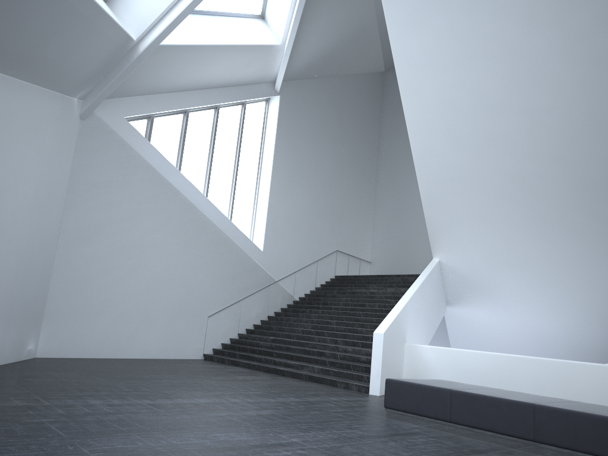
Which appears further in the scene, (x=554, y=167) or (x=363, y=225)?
(x=363, y=225)

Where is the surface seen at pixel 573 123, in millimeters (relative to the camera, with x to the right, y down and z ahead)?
(5187, -2003, 10120)

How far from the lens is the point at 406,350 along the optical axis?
1250 cm

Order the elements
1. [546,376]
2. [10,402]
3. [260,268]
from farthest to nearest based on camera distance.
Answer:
[260,268]
[546,376]
[10,402]

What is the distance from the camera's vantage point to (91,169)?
12808mm

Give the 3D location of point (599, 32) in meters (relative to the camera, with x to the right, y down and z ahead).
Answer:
(4.88, -3.23, 8.70)

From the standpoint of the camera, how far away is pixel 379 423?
7.30 meters

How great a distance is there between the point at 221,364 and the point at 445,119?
880cm

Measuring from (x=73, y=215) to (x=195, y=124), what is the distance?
5582 millimetres

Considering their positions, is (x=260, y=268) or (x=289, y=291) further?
(x=289, y=291)

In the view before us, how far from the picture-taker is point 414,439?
6420 millimetres

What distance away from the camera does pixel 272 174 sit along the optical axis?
62.4 feet

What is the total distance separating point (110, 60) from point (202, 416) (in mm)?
8282

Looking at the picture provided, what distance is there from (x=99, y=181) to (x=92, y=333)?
3.71 metres

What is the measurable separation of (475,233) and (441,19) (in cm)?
600

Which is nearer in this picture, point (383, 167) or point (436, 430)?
point (436, 430)

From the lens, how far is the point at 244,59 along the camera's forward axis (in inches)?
624

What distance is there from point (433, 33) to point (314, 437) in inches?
339

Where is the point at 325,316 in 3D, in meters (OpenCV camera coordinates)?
(0.70, 2.85, 16.90)

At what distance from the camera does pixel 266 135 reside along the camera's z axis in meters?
19.5

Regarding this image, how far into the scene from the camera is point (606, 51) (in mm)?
8829

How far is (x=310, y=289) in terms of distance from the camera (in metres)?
21.0

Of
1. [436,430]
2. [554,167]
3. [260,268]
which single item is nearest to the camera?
[436,430]
